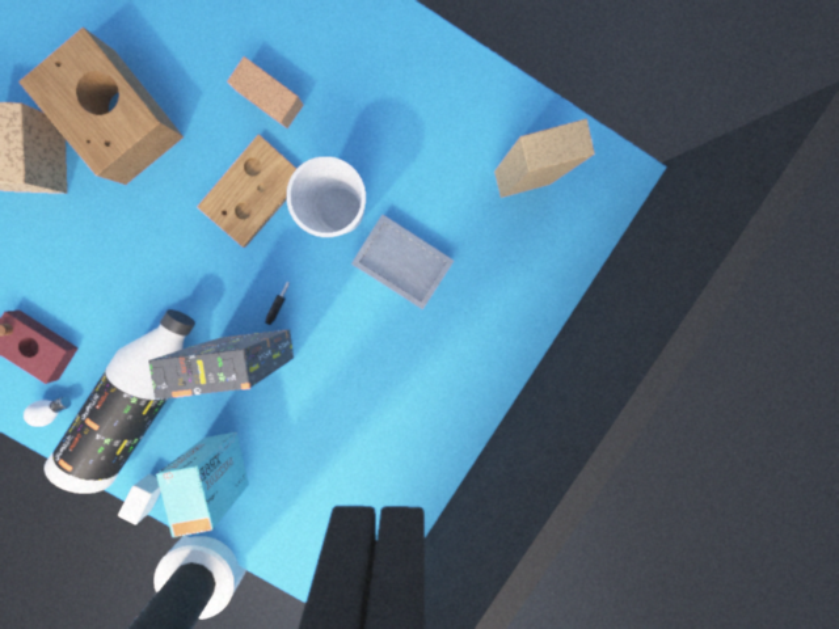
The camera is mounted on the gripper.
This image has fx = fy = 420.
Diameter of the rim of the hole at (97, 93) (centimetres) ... 4.2
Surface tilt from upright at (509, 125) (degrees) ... 90
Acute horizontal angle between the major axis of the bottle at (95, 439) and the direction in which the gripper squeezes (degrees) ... 56
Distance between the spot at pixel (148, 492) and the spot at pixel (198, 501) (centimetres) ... 10.9
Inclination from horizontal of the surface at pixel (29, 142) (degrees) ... 89
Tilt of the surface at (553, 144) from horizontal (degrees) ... 0
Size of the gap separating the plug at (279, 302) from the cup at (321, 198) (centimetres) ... 7.1
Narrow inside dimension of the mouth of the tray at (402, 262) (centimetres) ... 5.1
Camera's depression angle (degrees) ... 85
